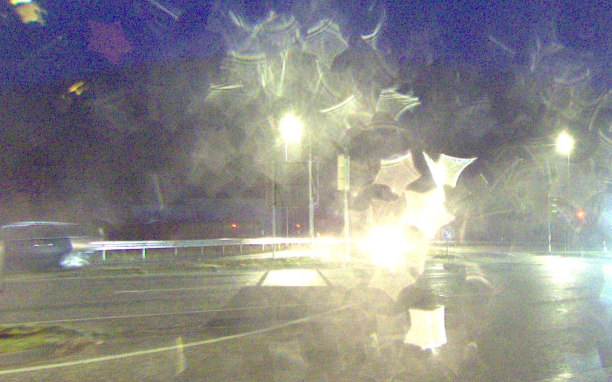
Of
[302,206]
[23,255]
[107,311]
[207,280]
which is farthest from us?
[302,206]

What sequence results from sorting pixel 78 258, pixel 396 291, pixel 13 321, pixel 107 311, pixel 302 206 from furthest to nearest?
pixel 302 206 > pixel 78 258 > pixel 396 291 > pixel 107 311 > pixel 13 321

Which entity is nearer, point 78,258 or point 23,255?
point 23,255

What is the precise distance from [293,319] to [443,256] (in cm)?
1802

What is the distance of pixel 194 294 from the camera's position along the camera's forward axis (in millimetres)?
10678

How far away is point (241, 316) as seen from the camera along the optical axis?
8365mm

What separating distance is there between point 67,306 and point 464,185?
1926 cm

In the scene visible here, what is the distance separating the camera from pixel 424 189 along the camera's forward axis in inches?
1001

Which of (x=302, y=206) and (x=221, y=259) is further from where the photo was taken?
(x=302, y=206)

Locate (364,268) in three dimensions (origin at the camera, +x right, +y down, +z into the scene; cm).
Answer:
(161, 201, 1575)

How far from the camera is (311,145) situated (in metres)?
20.3

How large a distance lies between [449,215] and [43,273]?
16.7m

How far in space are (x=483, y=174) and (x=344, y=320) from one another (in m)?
18.0

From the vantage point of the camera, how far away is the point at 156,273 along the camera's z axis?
13649mm

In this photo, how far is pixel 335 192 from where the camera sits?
19463 millimetres

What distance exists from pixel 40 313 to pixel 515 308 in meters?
7.04

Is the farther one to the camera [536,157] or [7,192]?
[536,157]

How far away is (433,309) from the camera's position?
9.05 metres

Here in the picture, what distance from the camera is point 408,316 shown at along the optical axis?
8270 millimetres

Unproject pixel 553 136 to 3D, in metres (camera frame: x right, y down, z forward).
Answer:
(14.67, -3.13, 33.82)

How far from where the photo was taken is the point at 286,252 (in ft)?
65.6

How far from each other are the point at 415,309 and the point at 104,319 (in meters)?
4.48

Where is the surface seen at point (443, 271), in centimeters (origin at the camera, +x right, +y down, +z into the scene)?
(602, 337, 2506)
